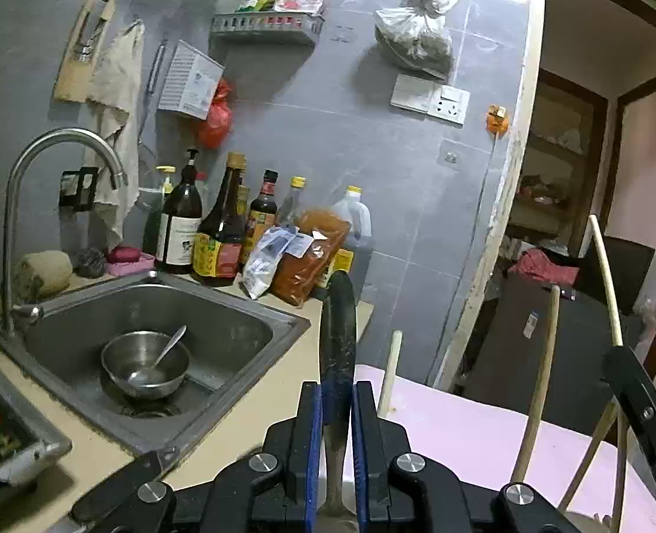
What depth does the camera see the sink at pixel (236, 328) at?
61.7 centimeters.
Q: distance between the spoon at pixel (162, 355) and point (29, 202)?
37.1 centimeters.
What's the distance to the spoon at pixel (162, 355) from the camera position?
59.9 centimeters.
i need the depth for point (171, 84)
63.9 centimeters.
Which one is more distant from the lens: point (93, 425) or point (281, 336)?
Point (281, 336).
